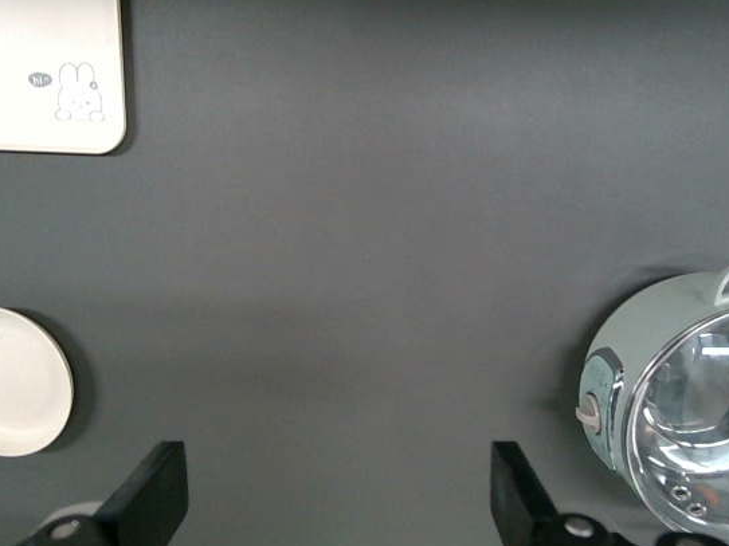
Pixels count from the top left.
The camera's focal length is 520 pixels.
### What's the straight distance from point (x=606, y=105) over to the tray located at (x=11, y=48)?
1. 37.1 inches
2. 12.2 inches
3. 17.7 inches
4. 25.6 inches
4

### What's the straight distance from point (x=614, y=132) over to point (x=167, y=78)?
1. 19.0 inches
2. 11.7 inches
1

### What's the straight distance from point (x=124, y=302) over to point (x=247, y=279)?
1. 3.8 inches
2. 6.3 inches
2

